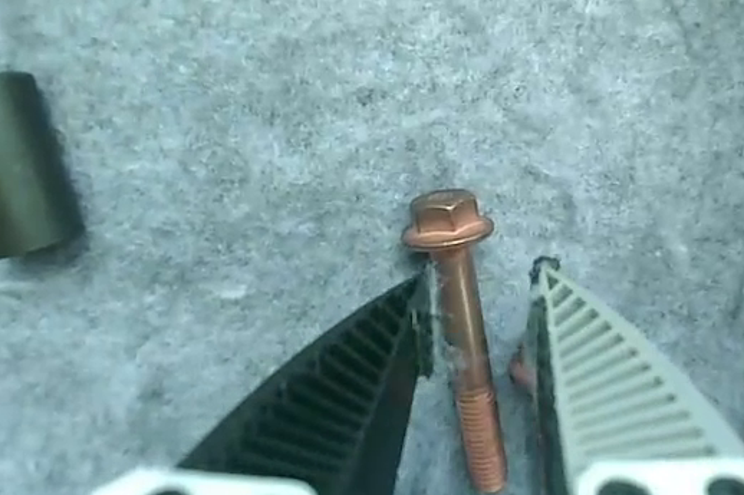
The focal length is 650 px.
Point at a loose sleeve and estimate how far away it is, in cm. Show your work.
Position in the image: (29, 162)
Edges: (41, 93), (41, 250)
Size in the image = 250 - 93 = 157 px
Real size ≈ 3.1 cm
Depth = focal length × real size / size in the image = 650 × 3.1 / 157 = 12.8 cm
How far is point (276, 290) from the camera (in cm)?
14.7
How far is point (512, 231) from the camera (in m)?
0.156
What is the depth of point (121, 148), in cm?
13.9
